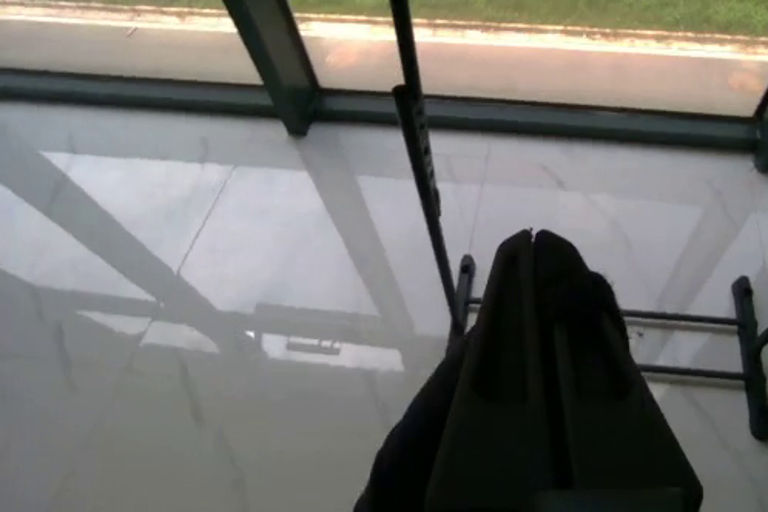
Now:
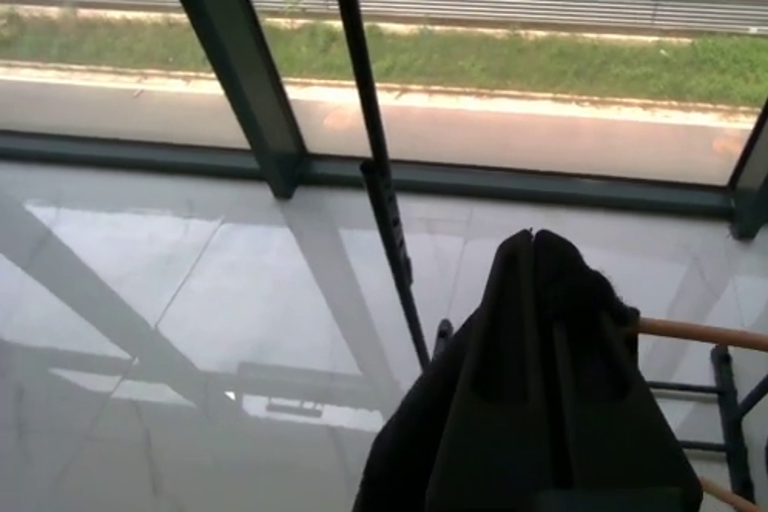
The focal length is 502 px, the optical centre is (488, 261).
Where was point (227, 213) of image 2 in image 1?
[240, 153]
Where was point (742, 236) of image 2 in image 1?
[766, 169]
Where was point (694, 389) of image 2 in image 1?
[712, 321]
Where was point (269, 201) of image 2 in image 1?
[283, 138]
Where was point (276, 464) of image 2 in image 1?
[308, 397]
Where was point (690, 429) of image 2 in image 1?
[706, 359]
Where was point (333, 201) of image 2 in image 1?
[348, 137]
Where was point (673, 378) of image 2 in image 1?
[690, 310]
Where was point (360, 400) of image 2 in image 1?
[378, 338]
